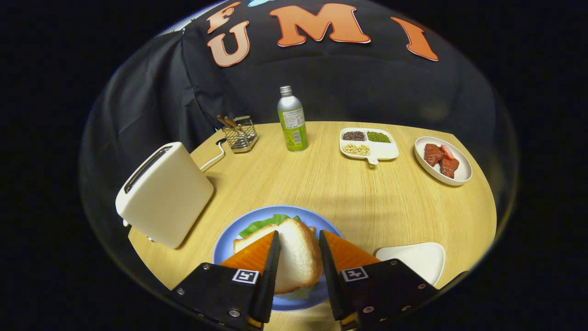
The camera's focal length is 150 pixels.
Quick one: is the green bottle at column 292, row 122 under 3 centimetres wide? no
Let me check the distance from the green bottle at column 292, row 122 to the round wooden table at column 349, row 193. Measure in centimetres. Best guess: 22.4 centimetres.
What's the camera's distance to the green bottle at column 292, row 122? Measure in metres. Estimated at 0.343 metres.
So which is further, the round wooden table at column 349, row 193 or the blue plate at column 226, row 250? The round wooden table sits farther back.
